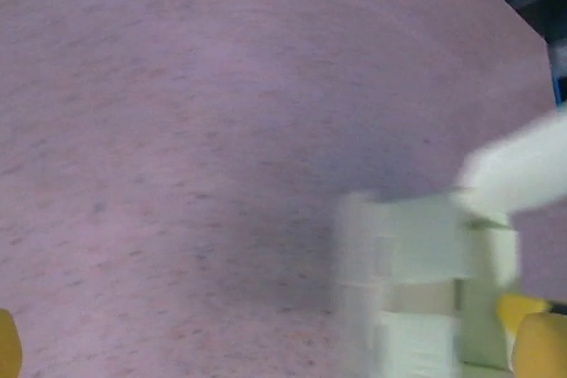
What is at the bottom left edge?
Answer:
A yellow gripper fingertip.
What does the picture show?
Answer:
A blurry close view of a pale, open box-like object on a speckled pinkish-purple surface, with yellow gripper tips at the lower edges.
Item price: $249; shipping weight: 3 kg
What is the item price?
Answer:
The item price is $249.
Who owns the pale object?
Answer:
The photo can't tell me who owns it.
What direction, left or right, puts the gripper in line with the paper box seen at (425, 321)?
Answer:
right
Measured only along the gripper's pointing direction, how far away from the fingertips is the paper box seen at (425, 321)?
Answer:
11.1 centimetres
